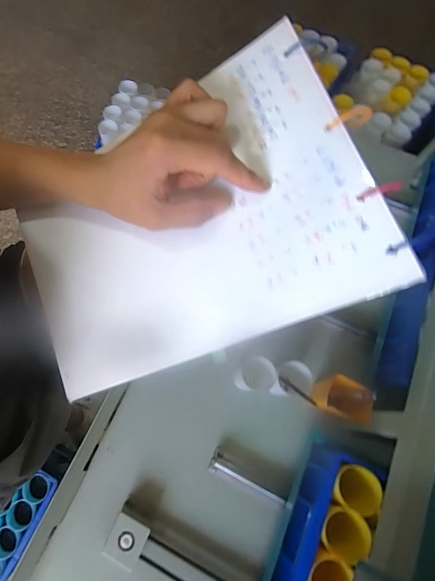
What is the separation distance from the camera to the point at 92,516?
592 mm

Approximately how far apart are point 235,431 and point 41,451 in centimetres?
41.1

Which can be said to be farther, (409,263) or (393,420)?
(393,420)

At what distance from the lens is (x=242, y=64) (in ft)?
0.848

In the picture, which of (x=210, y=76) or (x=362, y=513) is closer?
(x=210, y=76)

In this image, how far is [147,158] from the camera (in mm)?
210

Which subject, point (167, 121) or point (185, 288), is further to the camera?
point (185, 288)

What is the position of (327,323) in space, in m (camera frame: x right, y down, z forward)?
(0.232, 0.069, 0.796)

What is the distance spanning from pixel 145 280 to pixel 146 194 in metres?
0.080

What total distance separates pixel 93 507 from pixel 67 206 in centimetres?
57.4

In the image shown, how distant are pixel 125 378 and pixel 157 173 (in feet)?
0.566

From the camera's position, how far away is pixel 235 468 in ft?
2.104

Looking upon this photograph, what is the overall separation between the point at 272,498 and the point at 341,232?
56.8cm

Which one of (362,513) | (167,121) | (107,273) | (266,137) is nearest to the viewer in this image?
(167,121)

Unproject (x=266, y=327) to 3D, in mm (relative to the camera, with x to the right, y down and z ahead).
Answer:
(33, 26, 256)

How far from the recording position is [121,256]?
0.931 feet

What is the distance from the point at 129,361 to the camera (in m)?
0.278

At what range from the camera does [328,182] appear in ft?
0.800

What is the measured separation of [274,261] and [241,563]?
61.1cm

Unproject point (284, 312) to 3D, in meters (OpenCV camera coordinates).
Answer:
(0.045, 0.014, 0.252)

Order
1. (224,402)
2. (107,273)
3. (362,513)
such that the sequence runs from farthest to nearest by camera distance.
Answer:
(224,402), (362,513), (107,273)

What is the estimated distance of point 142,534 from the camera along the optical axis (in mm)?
563

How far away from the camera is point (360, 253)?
0.780 ft
